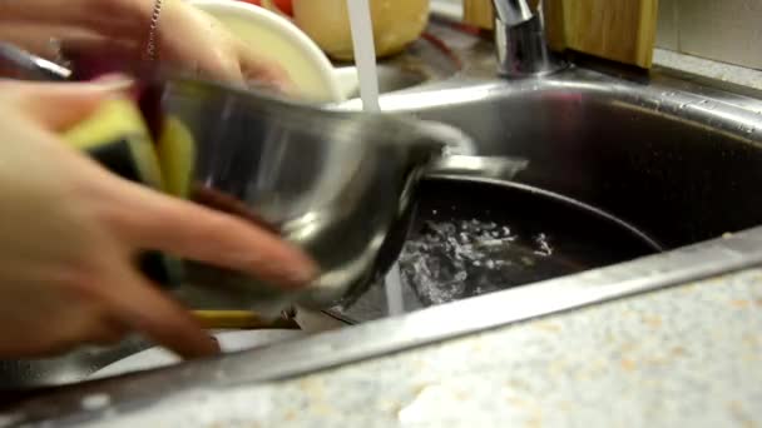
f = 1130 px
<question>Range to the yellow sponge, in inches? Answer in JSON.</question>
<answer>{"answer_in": 19.1}</answer>
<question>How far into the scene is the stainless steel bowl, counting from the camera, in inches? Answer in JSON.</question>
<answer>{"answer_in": 21.2}</answer>
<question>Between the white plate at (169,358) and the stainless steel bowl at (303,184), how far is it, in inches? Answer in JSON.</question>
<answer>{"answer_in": 5.9}</answer>
